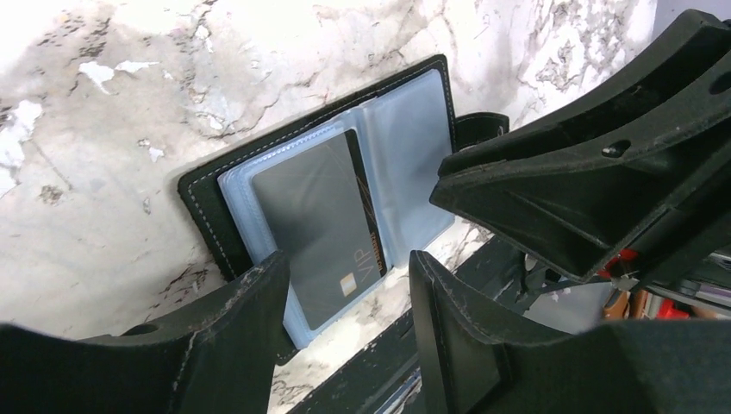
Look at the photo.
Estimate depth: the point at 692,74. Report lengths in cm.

14.3 centimetres.

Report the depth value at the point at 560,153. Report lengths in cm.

15.0 centimetres.

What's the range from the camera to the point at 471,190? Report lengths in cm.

17.5 centimetres.

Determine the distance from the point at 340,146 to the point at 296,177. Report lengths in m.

0.026 metres.

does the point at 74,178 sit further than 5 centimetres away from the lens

Yes.

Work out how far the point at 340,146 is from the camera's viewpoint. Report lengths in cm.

16.8 centimetres.

